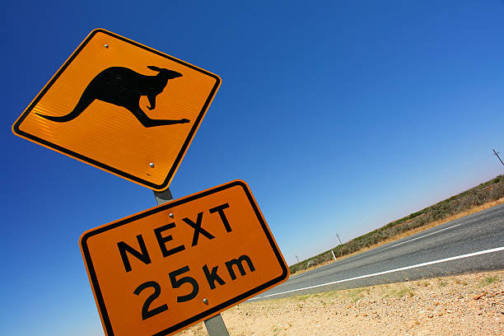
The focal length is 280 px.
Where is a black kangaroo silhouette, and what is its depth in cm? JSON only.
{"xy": [124, 93], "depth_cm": 141.9}
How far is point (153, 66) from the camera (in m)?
1.566
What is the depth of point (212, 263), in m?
1.183
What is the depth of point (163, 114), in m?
1.439
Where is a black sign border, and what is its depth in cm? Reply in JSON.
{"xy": [96, 162], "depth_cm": 128.7}
